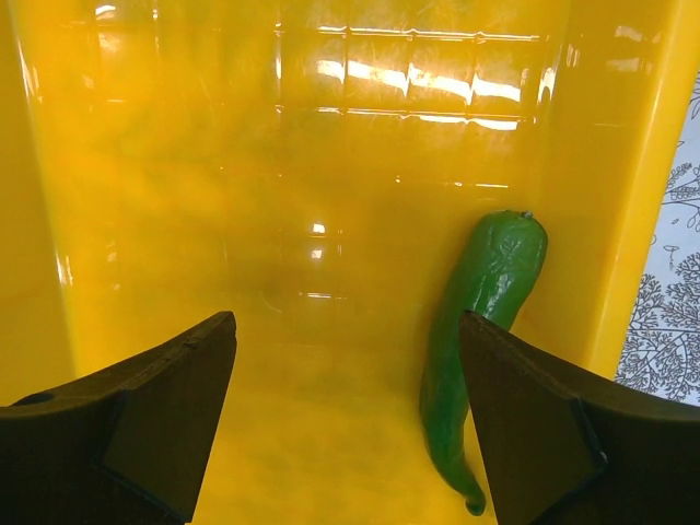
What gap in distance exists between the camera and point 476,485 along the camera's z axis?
21.8cm

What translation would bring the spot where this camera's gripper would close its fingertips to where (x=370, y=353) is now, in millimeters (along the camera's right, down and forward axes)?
(11, 23, 61)

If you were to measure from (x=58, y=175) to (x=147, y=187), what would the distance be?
0.040 metres

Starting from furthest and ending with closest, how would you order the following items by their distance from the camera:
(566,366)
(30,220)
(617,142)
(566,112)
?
(30,220) > (566,112) > (617,142) > (566,366)

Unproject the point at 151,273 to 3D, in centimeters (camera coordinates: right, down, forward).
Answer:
(-9.5, 0.3, 20.3)

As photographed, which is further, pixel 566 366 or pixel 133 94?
pixel 133 94

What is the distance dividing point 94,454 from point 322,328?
0.142m

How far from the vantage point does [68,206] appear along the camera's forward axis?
19.4cm

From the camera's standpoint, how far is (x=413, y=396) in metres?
0.216

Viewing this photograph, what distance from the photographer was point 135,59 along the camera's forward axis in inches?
6.85

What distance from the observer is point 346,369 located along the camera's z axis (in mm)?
214

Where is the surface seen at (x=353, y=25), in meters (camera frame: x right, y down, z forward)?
(0.001, -0.094, 0.165)

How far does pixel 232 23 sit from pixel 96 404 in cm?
15.4

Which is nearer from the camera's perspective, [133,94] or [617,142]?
[617,142]

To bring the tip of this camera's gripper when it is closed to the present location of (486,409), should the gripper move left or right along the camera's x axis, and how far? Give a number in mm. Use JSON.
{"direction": "right", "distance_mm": 39}

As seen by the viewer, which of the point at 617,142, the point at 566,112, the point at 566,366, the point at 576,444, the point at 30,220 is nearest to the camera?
the point at 576,444

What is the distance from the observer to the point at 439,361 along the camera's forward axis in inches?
7.32

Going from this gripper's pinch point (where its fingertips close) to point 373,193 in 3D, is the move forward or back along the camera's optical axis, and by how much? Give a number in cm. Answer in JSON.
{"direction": "forward", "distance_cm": 3.6}

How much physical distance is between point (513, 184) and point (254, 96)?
0.114 m

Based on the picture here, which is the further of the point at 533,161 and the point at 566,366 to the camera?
the point at 533,161

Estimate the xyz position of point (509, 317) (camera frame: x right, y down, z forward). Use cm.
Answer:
(6.2, 2.0, 16.8)

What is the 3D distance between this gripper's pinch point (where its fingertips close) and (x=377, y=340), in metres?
0.062

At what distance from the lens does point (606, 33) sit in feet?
0.451

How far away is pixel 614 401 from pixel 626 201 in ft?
0.253

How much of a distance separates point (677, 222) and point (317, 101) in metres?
0.162

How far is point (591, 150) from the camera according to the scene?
0.472 feet

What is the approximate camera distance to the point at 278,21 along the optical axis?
0.547 ft
